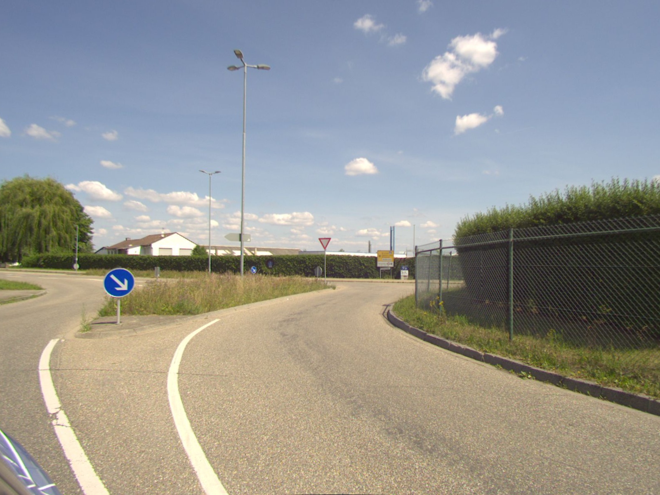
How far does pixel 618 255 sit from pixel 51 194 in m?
89.3

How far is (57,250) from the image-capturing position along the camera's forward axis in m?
71.8

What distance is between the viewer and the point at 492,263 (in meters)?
10.8

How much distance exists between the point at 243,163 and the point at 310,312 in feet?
27.4

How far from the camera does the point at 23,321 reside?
10918 mm

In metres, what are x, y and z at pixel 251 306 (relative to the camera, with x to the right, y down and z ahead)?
(-2.63, 1.94, 13.96)

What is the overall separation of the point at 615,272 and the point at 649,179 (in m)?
1.64

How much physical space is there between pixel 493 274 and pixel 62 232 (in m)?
84.3

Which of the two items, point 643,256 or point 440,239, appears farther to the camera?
point 440,239

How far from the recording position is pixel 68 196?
7920cm

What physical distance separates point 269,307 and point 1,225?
79.1 m

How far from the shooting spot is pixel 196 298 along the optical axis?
12.0 metres

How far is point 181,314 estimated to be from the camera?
432 inches

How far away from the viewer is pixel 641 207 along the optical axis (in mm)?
6637

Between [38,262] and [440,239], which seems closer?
[440,239]

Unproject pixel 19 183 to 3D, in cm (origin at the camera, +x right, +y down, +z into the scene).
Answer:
(-5433, -1080, 7326)

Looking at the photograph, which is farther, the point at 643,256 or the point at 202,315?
the point at 202,315

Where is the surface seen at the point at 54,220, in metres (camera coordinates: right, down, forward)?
(-50.10, -4.77, 75.98)

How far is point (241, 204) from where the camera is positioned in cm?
1838

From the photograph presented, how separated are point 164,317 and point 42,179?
8208 centimetres

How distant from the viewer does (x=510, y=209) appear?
9675mm

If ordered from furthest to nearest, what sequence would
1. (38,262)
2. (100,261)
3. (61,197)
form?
(61,197) → (38,262) → (100,261)

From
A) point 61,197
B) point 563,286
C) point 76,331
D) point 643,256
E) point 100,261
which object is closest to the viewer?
point 643,256
